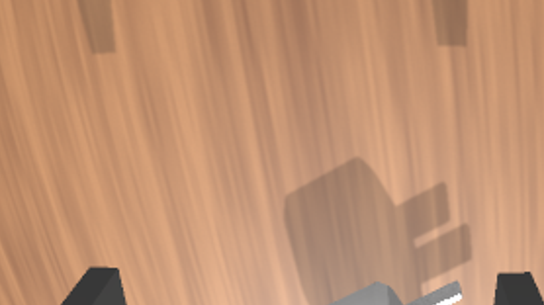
(1) Distance between the surface at (447, 196) and the surface at (96, 30) please
(in inches)
Solution: Close to 3.7 inches.
(2) distance from the surface at (188, 139) to the surface at (316, 192), in inches?
Solution: 1.3 inches or so.
(3) In three-dimensional space, how far apart are the surface at (278, 190) and the surface at (87, 184), in inches?
Solution: ~2.1 inches
